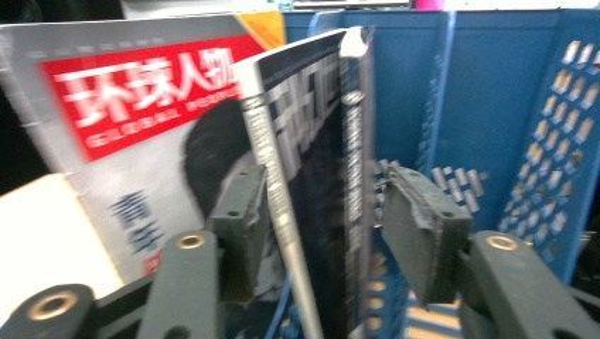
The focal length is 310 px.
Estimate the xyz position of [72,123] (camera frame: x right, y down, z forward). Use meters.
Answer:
(-0.108, -0.022, 0.146)

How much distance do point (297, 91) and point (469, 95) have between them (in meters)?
0.183

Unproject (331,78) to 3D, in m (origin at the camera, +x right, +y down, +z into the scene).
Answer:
(0.023, -0.064, 0.212)

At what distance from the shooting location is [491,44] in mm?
239

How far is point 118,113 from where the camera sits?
16.4cm

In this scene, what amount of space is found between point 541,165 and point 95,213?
29.1 cm

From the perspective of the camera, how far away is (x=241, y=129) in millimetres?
250

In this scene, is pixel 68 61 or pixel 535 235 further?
pixel 535 235

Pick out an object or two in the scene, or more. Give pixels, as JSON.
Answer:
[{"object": "dark magazine", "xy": [317, 175]}]

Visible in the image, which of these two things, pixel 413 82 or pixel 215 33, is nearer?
pixel 215 33

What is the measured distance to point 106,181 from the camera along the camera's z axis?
0.159 m

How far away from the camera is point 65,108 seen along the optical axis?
0.143 m

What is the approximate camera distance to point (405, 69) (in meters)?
0.266

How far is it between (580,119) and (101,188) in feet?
0.909

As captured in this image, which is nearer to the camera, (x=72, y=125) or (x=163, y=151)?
(x=72, y=125)

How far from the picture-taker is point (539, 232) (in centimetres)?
21.6

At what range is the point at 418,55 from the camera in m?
0.258

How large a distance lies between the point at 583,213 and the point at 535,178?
0.070 metres
